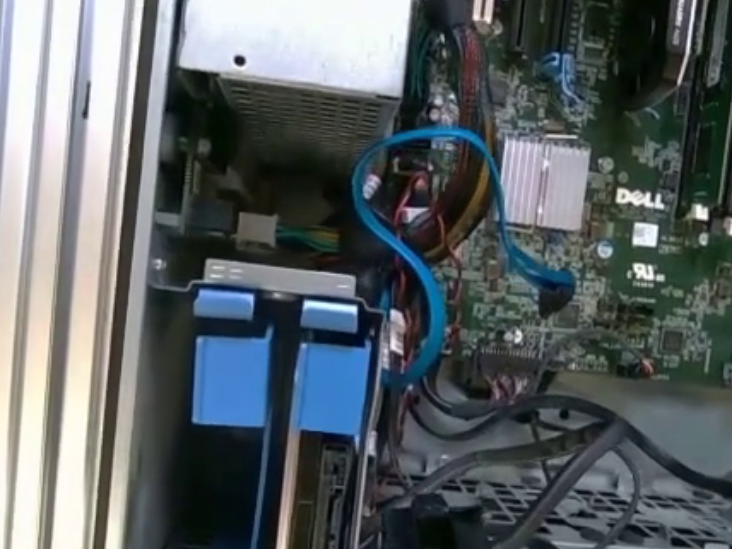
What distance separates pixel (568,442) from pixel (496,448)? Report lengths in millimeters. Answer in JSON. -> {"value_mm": 37}
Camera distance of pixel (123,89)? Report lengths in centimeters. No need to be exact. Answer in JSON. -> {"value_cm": 35}
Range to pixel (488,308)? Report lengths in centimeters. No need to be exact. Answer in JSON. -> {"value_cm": 34}
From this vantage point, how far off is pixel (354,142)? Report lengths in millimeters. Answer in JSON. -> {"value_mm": 256}
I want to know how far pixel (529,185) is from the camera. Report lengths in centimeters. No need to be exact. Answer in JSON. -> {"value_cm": 34}
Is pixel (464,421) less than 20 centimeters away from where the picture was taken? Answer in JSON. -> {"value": false}
